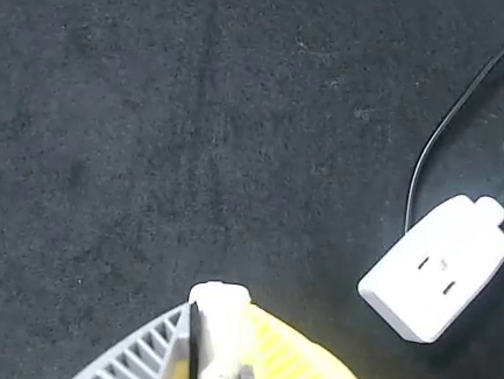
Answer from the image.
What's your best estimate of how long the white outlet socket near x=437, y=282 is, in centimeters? 6.1 cm.
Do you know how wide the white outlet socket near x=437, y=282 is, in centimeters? 3.1 cm.
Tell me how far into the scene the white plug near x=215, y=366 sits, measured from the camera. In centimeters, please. 12.6 cm.
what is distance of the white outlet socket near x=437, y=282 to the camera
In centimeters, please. 18.4 cm.
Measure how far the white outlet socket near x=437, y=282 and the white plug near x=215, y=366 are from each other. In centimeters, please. 9.6 cm.
